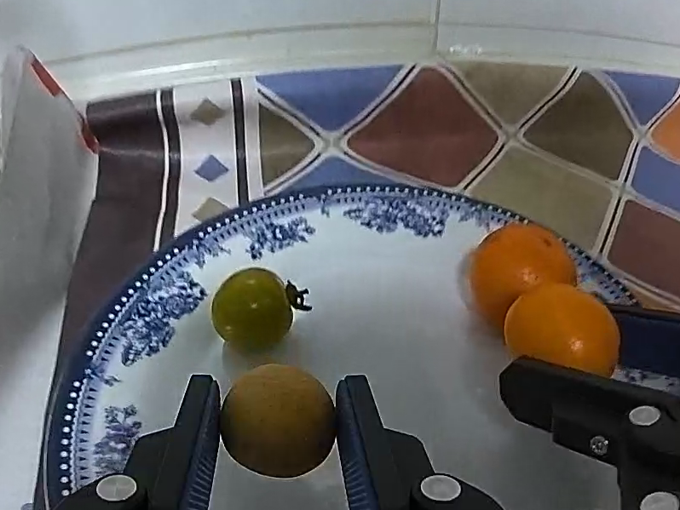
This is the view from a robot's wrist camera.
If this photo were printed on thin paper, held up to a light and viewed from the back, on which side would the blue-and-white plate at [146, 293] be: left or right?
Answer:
Right.
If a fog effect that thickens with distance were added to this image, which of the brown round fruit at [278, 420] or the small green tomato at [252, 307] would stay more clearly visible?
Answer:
The brown round fruit.
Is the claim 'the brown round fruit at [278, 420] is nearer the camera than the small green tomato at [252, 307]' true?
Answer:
Yes.
